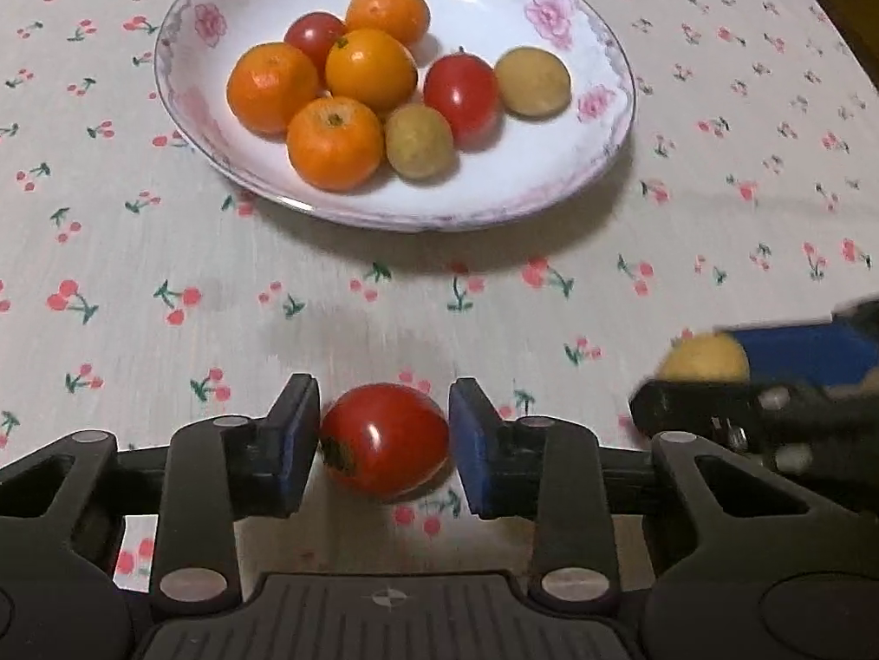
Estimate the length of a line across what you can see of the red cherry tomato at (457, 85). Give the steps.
Real size: about 3.3 cm
Edge pixels: (437, 60), (491, 128)
Size in the image = sqrt((491 - 437)^2 + (128 - 60)^2) = 87 px
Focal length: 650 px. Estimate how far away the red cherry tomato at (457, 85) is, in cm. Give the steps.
Depth = focal length * real size / size in the image = 650 * 3.3 / 87 = 24.7 cm
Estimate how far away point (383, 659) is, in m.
0.051
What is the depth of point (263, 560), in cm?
16.0
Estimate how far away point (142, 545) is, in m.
0.156
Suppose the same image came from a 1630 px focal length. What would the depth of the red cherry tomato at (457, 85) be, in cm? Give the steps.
Depth = focal length * real size / size in the image = 1630 * 3.3 / 87 = 61.8 cm
